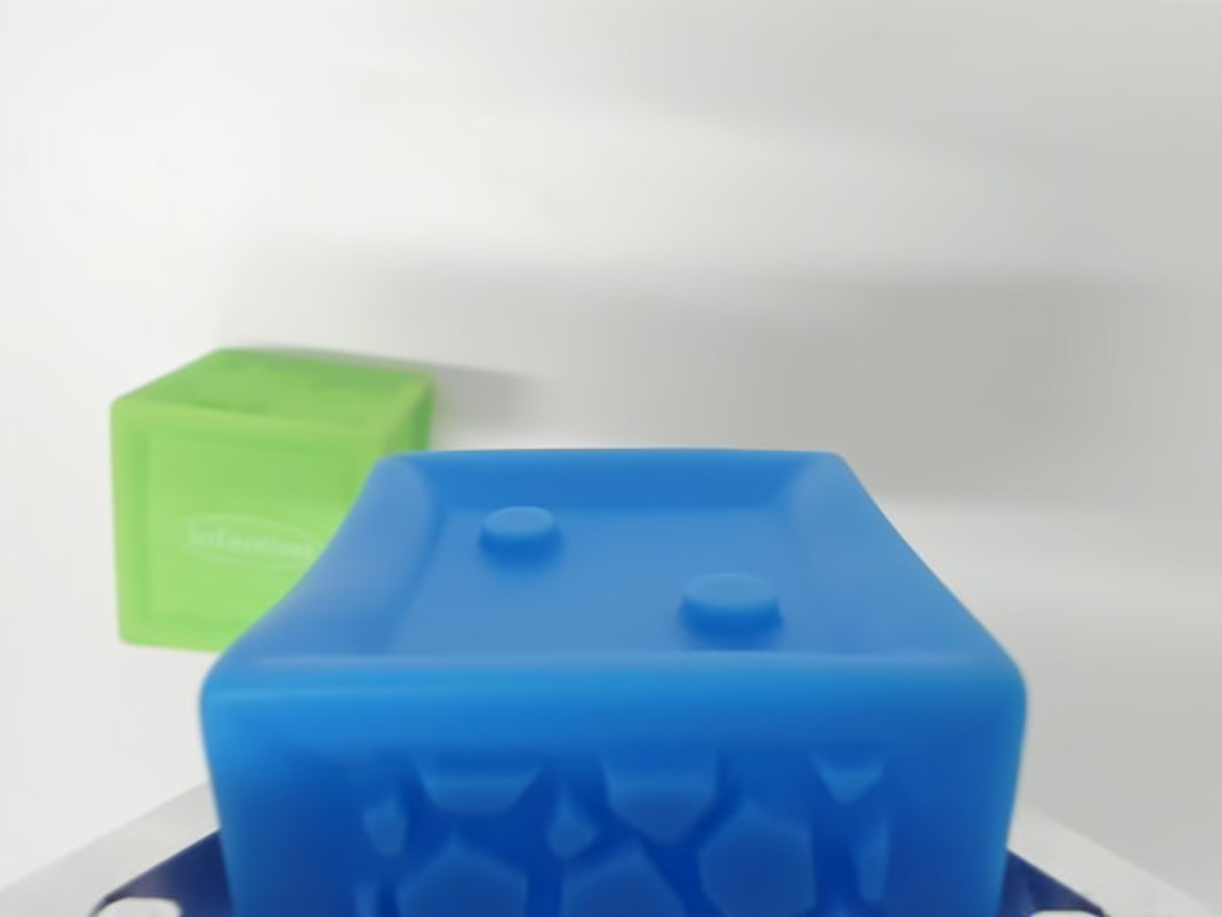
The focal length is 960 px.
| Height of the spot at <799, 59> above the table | 0 millimetres |
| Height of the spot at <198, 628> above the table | 50 millimetres |
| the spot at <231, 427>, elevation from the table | 51 millimetres |
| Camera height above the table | 240 millimetres |
